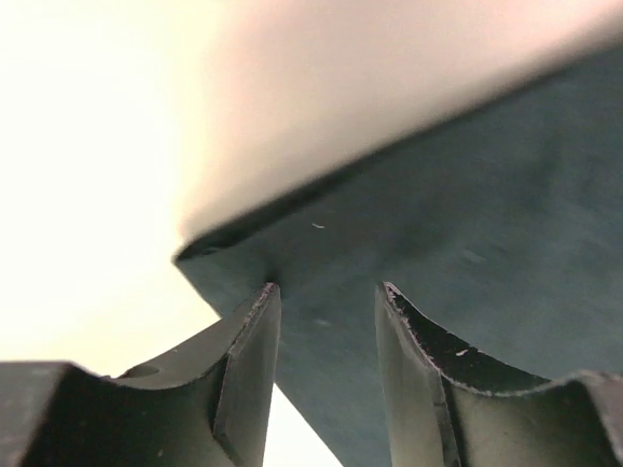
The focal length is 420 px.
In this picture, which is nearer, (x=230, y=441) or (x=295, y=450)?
(x=230, y=441)

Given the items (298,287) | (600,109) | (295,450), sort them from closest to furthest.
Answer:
(600,109), (298,287), (295,450)

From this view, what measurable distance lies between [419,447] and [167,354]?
52mm

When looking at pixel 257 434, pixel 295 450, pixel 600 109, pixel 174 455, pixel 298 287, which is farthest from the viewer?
pixel 295 450

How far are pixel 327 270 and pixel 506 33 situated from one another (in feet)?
0.313

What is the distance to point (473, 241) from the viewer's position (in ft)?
0.490

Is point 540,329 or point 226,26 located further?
point 540,329

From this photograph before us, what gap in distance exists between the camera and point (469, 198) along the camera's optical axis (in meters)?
0.143

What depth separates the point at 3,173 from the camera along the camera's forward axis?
143 millimetres

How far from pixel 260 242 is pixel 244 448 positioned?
7.6 centimetres

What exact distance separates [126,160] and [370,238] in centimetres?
8.7

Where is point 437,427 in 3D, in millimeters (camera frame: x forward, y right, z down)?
(64, 19, 30)

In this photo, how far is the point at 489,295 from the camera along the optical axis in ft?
0.526

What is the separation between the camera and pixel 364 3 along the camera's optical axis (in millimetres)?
117

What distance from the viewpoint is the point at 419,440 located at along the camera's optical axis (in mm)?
76

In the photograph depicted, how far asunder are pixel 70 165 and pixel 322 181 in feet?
0.275

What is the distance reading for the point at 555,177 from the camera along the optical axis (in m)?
0.138

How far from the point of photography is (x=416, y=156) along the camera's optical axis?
13.7 cm

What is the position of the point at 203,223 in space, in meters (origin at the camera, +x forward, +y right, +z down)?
(0.151, -0.038, -0.004)

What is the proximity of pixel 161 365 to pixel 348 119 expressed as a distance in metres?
0.091

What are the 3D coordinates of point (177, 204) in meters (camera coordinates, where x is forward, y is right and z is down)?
(0.147, -0.047, -0.010)

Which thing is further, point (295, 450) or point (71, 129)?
point (295, 450)

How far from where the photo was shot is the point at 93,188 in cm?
14.5
